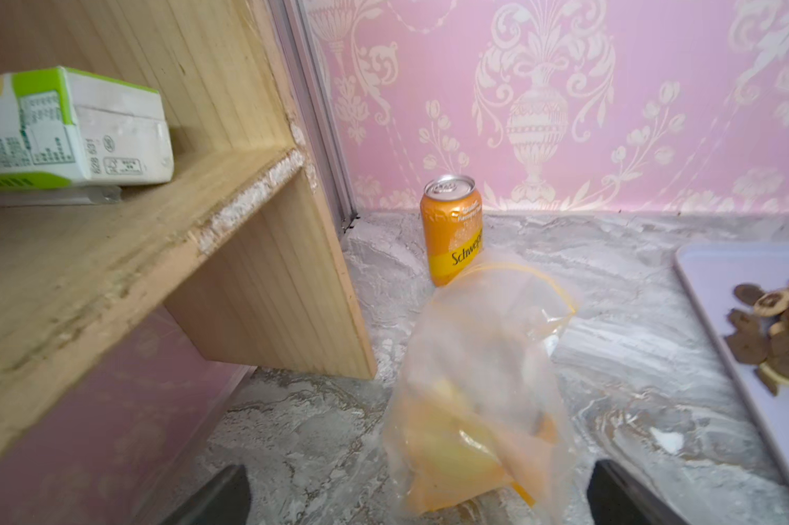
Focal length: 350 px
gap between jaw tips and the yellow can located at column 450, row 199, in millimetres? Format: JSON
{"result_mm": 280}
